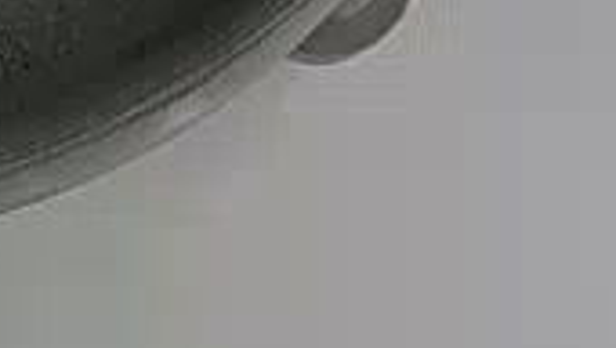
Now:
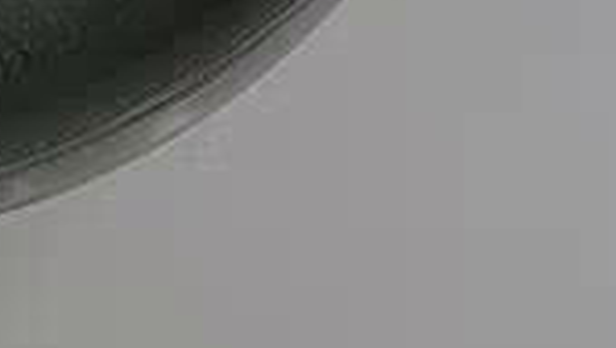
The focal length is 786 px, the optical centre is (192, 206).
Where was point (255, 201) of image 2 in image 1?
[549, 291]
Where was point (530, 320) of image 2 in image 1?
out of view
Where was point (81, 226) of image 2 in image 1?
[433, 311]
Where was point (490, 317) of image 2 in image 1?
out of view
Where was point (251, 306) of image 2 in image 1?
out of view
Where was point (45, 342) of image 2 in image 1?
out of view
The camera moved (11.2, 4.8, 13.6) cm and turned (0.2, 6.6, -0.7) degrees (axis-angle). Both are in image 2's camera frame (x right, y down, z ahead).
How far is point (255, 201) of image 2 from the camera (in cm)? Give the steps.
Match in image 1: (549, 291)
Lens distortion: small
With the camera's turn undone = (549, 291) rotated by (-0.2, -6.6, 0.7) degrees = (444, 294)
Parallax in x = 444 - 255 = 189 px
Pixels from centre = 444 - 192 = 252 px
Depth = (focal length * move right - pixels from centre * move ahead) / parallax = (786 * 11.2 - 252 * 13.6) / 189 = (8803.2 - 3427.2) / 189 = 5376 / 189 = 28.4 cm
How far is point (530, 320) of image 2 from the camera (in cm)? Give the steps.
Match in image 1: out of view, so can't triangulate
Depth ~ 29.8 cm
